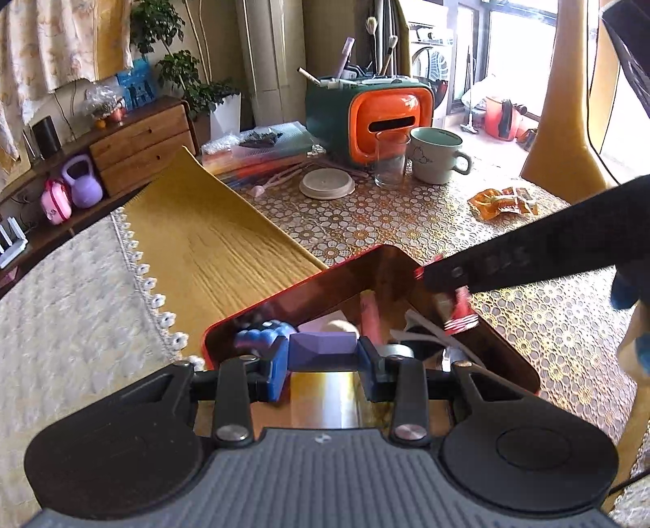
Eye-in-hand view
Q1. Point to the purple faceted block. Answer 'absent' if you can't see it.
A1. (323, 345)

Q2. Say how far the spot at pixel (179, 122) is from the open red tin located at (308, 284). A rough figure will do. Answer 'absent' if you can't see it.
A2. The distance is about 1395 mm.

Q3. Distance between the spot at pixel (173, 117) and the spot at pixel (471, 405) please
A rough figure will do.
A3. I'd say 1549 mm.

